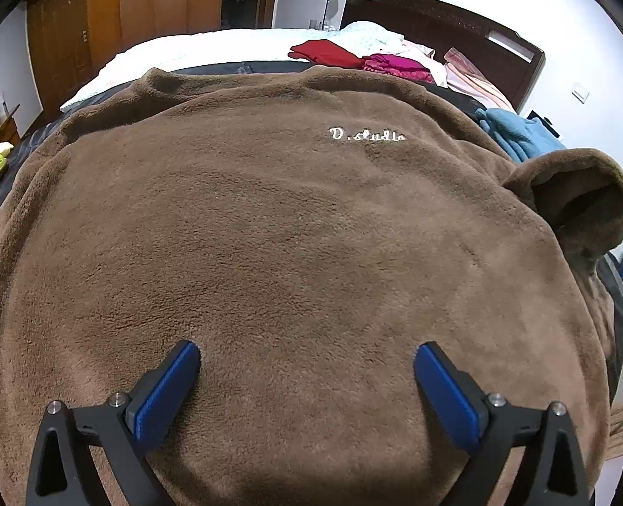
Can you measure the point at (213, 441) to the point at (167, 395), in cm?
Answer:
2.9
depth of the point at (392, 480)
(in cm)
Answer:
7.6
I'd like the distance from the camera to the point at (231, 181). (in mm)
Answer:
161
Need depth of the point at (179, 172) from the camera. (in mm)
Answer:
161
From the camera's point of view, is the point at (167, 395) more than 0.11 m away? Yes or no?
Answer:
No.
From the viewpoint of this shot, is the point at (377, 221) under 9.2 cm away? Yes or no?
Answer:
No.
